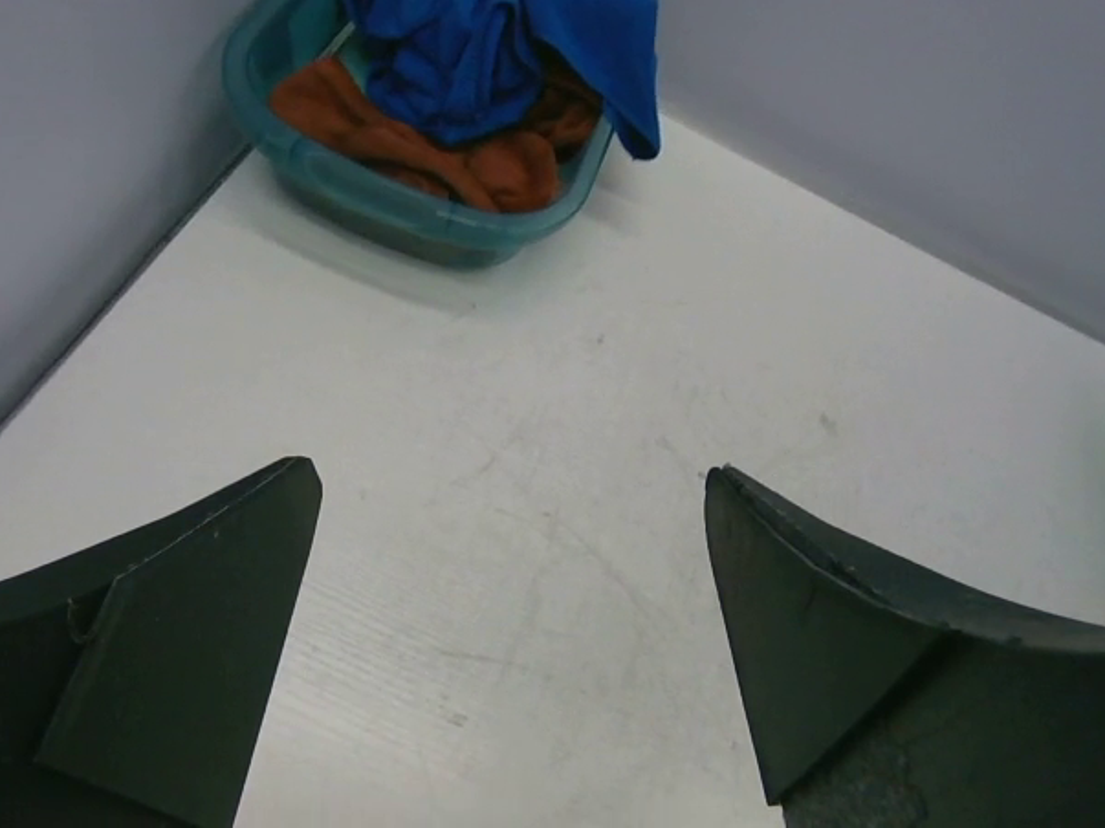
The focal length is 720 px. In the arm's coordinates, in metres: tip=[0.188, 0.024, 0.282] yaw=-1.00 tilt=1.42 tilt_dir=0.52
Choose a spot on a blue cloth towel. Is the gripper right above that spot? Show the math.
Blue cloth towel: at (457, 22)
Going straight down, the gripper lands at: (372, 679)
Error right in the image ≈ -0.006 m (measured parallel to the ground, though from here the point appears right of the landing spot)
Error up in the image ≈ 0.400 m
Image right, in the arm's axes = (cos(yaw), sin(yaw)) = (cos(-1.00), sin(-1.00)) = (0.540, -0.841)
Image up, in the arm's axes = (-sin(yaw), cos(yaw)) = (0.841, 0.540)
Move = error right × image right + error up × image up = -0.006 × (0.540, -0.841) + 0.400 × (0.841, 0.540) = (0.333, 0.221) m
Goal = tip + move = (0.188, 0.024) + (0.333, 0.221) = (0.521, 0.245) m
Length of the move = √(0.333² + 0.221²) = 0.400 m
Lined up (within 0.02 m)? 0.400 ≥ 0.02, so no
